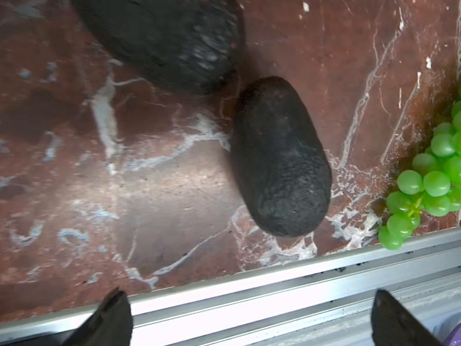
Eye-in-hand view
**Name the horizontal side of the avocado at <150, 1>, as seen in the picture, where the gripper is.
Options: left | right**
right

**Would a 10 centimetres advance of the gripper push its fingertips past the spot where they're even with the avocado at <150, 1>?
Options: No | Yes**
Yes

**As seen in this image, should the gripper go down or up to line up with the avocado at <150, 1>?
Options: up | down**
up

